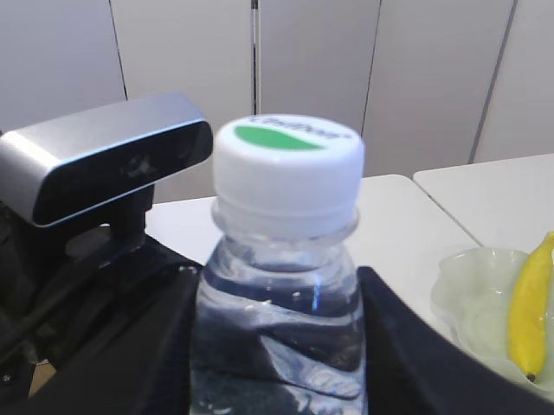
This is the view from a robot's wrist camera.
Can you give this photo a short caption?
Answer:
A clear bottle with a white top held up close, with a banana in a pale bowl behind it.
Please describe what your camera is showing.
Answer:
A clear bottle with a white cap fills the middle of the view between dark gripper parts, with a silver and black device on the left and a yellow banana in a pale bowl on a white surface at the right.
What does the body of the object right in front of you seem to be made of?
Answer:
It seems to be made of clear plastic.
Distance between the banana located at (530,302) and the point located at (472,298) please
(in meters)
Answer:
Around 0.072 metres, point to point.
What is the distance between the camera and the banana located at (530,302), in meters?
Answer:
I'd say 0.557 metres.
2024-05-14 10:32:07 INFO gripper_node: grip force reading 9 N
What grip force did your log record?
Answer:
The log recorded a grip force of 9 N.
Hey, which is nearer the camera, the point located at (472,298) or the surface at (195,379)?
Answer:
The surface at (195,379), I think.
